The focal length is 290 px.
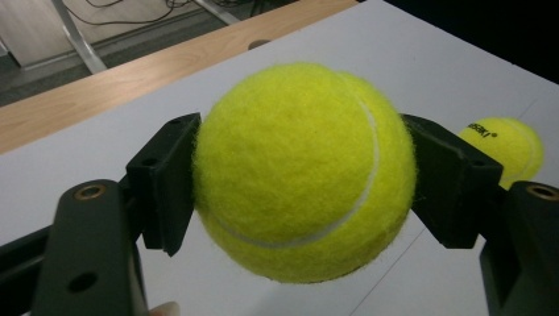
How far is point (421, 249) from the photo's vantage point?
0.236m

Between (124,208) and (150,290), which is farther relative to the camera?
(150,290)

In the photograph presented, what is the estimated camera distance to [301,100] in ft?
0.250

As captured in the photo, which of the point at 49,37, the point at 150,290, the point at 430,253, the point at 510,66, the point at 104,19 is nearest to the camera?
the point at 150,290

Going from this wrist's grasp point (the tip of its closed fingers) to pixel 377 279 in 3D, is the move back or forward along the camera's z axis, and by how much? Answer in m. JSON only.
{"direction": "forward", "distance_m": 0.110}

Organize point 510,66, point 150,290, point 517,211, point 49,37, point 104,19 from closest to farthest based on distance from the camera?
1. point 517,211
2. point 150,290
3. point 510,66
4. point 49,37
5. point 104,19

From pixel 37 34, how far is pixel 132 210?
199.7 cm

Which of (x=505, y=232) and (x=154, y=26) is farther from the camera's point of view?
(x=154, y=26)

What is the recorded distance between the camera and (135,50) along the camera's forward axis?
4.856 feet

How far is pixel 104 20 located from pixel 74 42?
324mm

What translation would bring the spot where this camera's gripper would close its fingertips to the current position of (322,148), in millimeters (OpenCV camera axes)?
(6, 2, -36)

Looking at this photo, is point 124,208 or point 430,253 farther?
point 430,253

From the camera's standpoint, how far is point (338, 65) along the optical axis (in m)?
0.385

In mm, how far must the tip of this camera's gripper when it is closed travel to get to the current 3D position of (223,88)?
254

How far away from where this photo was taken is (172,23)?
166.9 centimetres

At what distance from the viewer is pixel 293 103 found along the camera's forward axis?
0.249 ft

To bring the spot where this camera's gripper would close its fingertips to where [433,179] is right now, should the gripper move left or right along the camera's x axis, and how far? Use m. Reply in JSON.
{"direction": "right", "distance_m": 0.043}

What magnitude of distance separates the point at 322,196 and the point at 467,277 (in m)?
0.223

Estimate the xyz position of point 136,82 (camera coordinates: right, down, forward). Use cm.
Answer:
(-18.4, -9.8, 36.6)

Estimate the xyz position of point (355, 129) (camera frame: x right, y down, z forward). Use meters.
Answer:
(0.020, -0.007, 0.075)

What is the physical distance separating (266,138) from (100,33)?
1.891 metres

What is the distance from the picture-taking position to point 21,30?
4.933 feet

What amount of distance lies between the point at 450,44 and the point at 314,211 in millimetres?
484

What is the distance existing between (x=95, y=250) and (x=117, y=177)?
227 mm

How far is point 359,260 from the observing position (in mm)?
78

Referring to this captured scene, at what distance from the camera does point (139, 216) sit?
0.257 ft

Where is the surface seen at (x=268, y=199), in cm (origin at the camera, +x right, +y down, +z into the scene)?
(-0.3, 1.1, 7.3)
